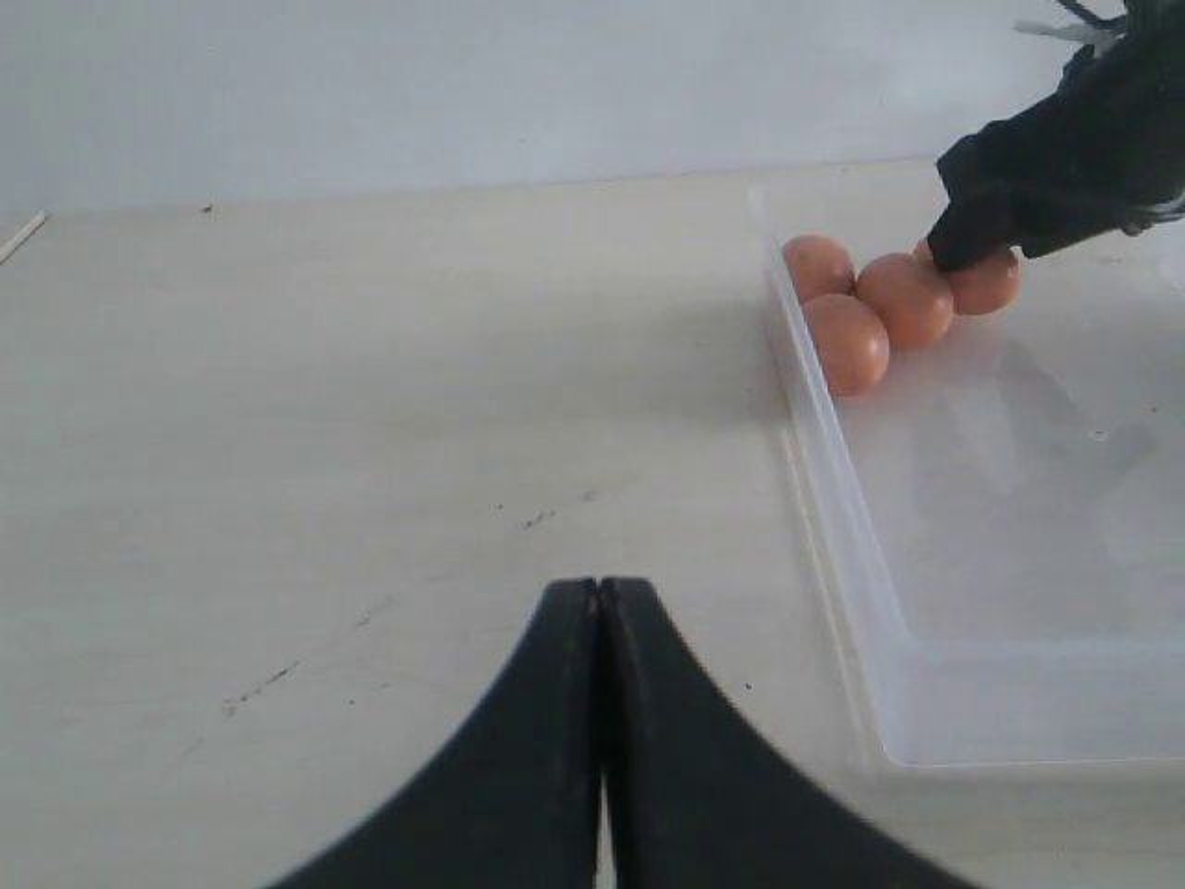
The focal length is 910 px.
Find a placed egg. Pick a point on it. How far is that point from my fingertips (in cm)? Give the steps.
Where the fingertips would meet: at (601, 646), depth ≈ 12.0 cm
Placed egg: at (848, 338), depth ≈ 40.8 cm
Ahead = object depth − fingertip depth = 40.8 − 12.0 = 28.8 cm
Right of the fingertips ≈ 11.5 cm
Down from the fingertips ≈ -6.1 cm
Straight-line distance = √(ahead² + right² + down²) = √(28.8² + 11.5² + (-6.1)²) = 31.6 cm
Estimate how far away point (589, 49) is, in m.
0.61
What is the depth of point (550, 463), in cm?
40.3
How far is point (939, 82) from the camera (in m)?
0.64
